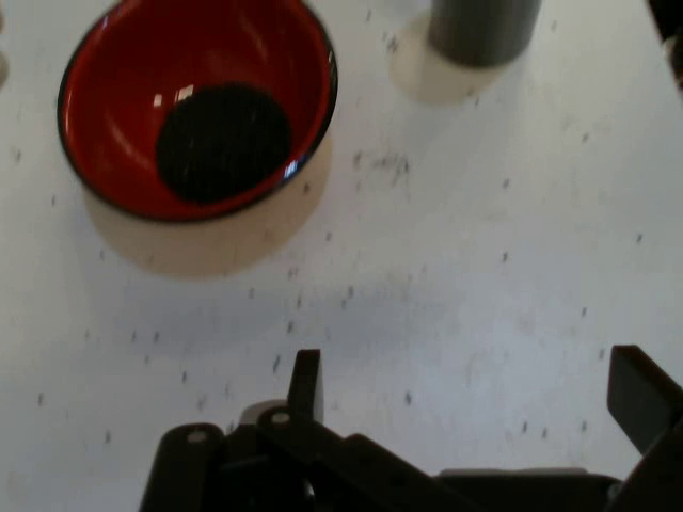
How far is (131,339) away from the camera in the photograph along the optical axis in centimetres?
37.0

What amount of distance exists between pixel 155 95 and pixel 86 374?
176 mm

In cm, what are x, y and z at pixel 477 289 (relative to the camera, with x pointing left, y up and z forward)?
(-7.4, -1.9, 35.5)

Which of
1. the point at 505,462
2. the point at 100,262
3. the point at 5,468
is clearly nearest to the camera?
the point at 505,462

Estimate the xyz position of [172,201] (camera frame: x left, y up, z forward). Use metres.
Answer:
(0.102, 0.033, 0.390)

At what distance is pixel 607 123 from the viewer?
37.9 cm

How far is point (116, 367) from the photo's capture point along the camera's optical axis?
1.199 feet

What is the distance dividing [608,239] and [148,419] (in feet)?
0.883

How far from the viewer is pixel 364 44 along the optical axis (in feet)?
1.373

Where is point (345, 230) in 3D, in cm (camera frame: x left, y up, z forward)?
(-0.2, 1.5, 37.6)

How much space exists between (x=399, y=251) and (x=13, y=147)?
262 mm

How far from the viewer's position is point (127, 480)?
0.344 meters

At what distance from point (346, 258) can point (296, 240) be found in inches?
1.27

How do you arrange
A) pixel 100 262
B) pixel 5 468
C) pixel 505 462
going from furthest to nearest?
pixel 100 262 → pixel 5 468 → pixel 505 462

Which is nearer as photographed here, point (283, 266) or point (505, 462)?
point (505, 462)

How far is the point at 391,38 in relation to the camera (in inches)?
16.43

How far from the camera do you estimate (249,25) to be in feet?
1.294

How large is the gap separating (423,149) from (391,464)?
29.7 cm

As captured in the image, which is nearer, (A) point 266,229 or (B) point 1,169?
(A) point 266,229

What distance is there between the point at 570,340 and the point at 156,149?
268 mm

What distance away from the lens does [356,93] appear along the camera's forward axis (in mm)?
407

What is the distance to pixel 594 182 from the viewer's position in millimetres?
367
